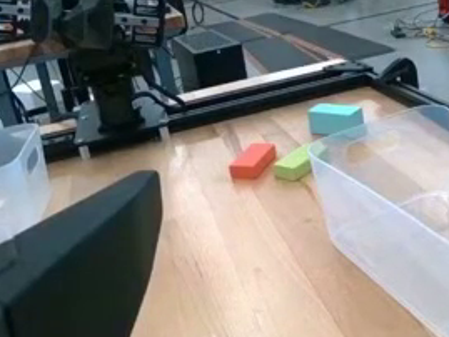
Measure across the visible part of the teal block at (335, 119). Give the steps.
Physical span ≈ 6.6 cm
Opposite edges: (309, 119), (363, 119)
Span in pixels = 363 − 309 = 54 px
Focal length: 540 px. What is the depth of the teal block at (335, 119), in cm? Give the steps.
Distance from the camera = focal length × physical span / span in pixels = 540 × 6.6 / 54 = 66.0 cm
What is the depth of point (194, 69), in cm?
259.8
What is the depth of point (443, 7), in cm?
476.1
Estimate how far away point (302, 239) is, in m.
0.44
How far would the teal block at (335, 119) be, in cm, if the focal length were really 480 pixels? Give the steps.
Distance from the camera = focal length × physical span / span in pixels = 480 × 6.6 / 54 = 58.7 cm
